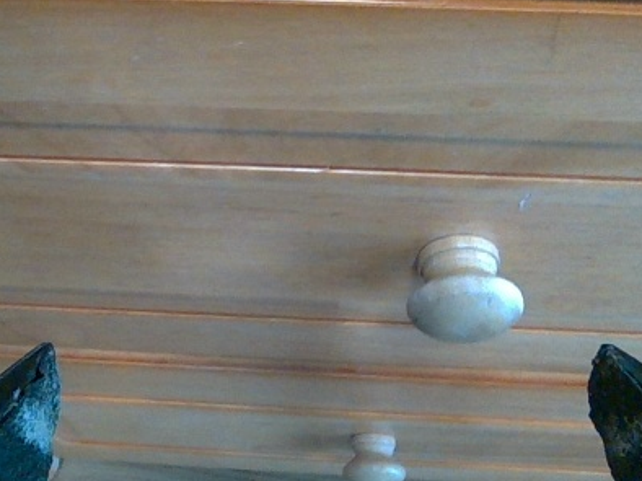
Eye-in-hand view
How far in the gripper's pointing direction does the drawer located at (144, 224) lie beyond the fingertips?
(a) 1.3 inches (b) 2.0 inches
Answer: b
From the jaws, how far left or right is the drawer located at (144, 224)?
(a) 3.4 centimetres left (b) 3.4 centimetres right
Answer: a
